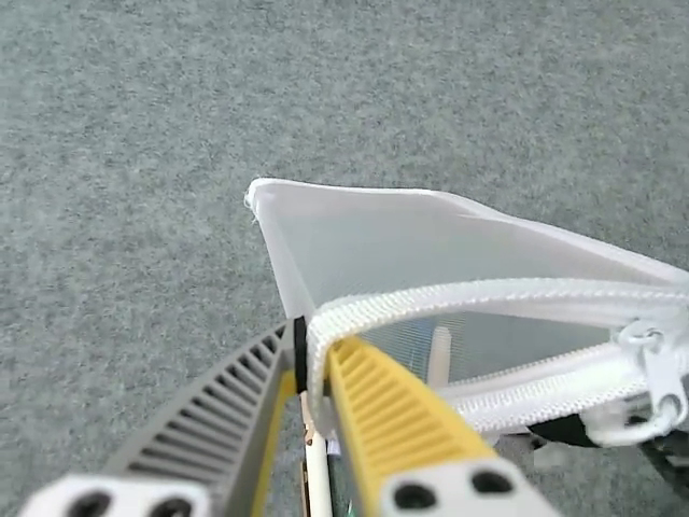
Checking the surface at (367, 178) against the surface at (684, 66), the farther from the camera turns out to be the surface at (684, 66).
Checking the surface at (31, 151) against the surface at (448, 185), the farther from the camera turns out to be the surface at (448, 185).
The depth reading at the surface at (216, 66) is 0.35m.
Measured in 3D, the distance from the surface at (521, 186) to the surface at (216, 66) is 0.23m.
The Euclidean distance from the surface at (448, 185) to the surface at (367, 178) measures 0.06m.
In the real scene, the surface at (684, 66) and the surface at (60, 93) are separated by 0.52m, point to point.
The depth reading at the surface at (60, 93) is 0.31m.
